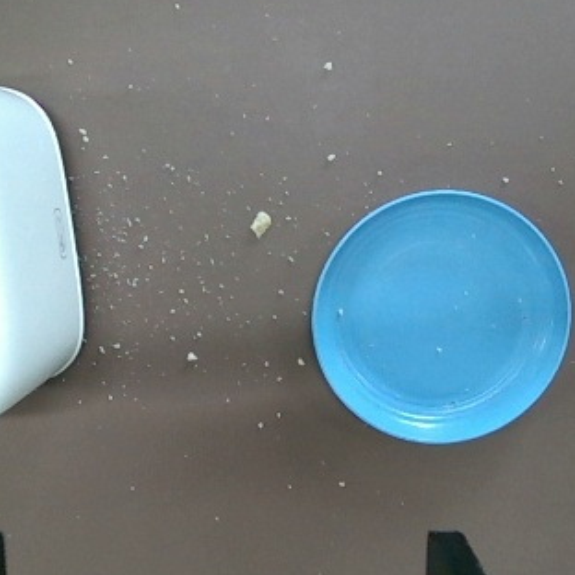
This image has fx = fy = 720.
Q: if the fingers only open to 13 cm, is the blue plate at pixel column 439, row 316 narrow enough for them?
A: No.
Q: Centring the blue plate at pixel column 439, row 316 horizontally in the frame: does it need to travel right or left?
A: left
